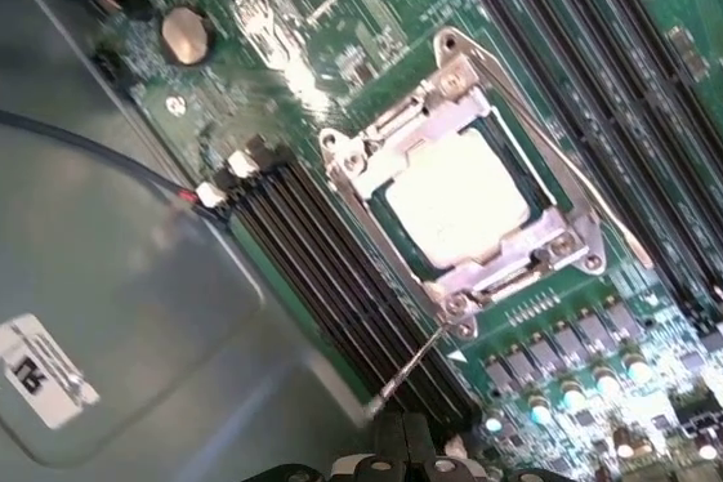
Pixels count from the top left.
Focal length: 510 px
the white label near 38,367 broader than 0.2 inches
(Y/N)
Y.
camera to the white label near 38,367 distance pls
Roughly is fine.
5 inches.
